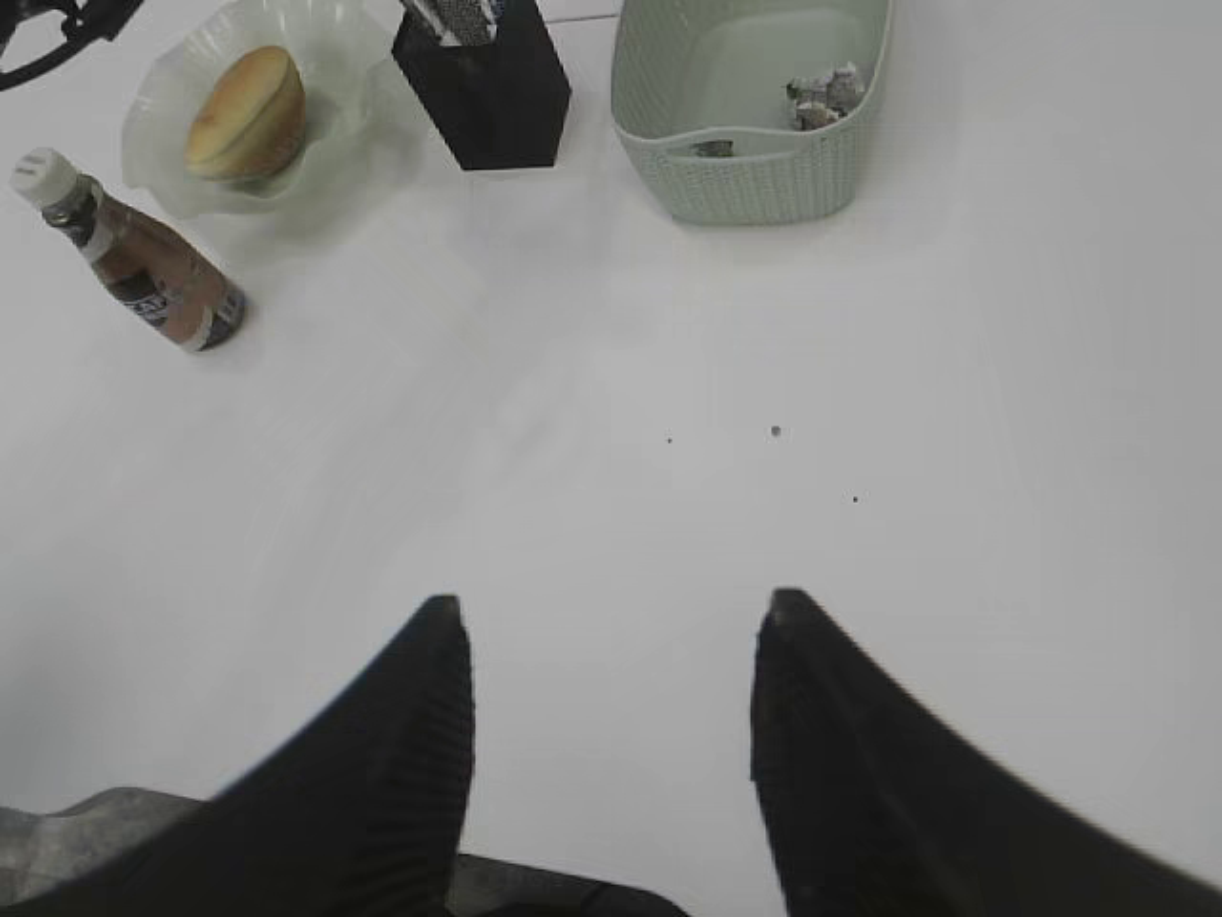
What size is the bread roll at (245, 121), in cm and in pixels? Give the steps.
Real span ≈ 9.0 cm
Opposite edges: (245, 56), (245, 178)
Apparent span = 178 - 56 = 122 px
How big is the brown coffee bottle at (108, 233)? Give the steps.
Real span ≈ 16.8 cm
Opposite edges: (20, 160), (230, 335)
Apparent span = sqrt((230 - 20)^2 + (335 - 160)^2) = 273 px
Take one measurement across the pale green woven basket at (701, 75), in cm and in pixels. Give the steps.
Real span ≈ 14.8 cm
Opposite edges: (613, 111), (873, 111)
Apparent span = 873 - 613 = 260 px
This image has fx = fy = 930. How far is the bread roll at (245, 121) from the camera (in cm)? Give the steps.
Depth = focal length * real span / apparent span = 930 * 9.0 / 122 = 68.6 cm
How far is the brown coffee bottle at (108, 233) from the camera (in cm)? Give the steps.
Depth = focal length * real span / apparent span = 930 * 16.8 / 273 = 57.2 cm
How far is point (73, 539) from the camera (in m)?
0.625
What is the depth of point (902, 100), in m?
0.596
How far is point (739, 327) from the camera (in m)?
0.556
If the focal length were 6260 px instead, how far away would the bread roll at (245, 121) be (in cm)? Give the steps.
Depth = focal length * real span / apparent span = 6260 * 9.0 / 122 = 461.8 cm
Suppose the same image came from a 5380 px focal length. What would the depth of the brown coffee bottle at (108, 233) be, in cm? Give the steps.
Depth = focal length * real span / apparent span = 5380 * 16.8 / 273 = 331.1 cm
